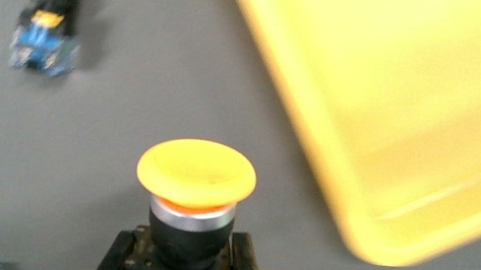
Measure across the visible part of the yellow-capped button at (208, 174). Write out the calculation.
Physical size ≈ 3.8 cm
Endpoints: (137, 174), (254, 174)
Apparent size = 254 - 137 = 117 px
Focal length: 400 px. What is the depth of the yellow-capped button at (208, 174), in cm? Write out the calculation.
Distance = focal length * physical size / apparent size = 400 * 3.8 / 117 = 13.0 cm
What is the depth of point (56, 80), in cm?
28.6
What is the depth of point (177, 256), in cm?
12.8
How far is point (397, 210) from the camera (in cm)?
30.3
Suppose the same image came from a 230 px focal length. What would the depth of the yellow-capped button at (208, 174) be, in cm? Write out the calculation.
Distance = focal length * physical size / apparent size = 230 * 3.8 / 117 = 7.5 cm
